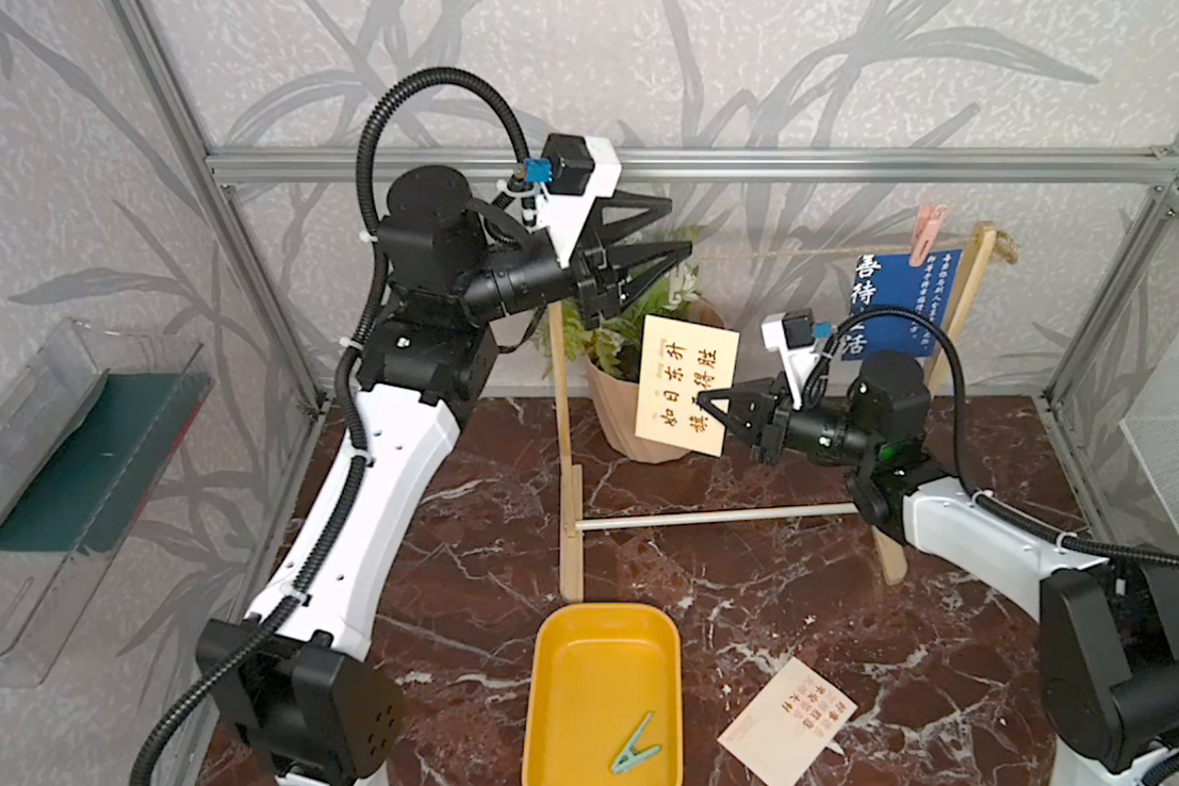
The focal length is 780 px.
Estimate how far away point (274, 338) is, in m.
1.137
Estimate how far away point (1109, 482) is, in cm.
116.2
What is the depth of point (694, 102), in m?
0.925
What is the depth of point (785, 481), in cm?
111.9
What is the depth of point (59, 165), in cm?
75.6
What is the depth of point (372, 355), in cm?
55.4
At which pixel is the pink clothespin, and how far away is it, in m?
(929, 227), 0.710 m
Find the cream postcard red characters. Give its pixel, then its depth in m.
(682, 361), 0.816 m
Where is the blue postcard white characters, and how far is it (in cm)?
(922, 278), 77.6 cm
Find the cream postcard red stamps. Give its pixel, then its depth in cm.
(797, 715), 89.8 cm
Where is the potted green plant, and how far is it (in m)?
(610, 353), 1.006 m
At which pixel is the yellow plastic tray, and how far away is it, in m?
(594, 674), 0.921 m
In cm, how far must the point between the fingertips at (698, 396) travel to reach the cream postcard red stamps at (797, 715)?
38.5
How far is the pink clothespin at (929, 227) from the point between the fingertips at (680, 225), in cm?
24.2
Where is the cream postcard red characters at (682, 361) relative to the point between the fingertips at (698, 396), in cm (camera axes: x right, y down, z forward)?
-1.7, -3.6, -0.9
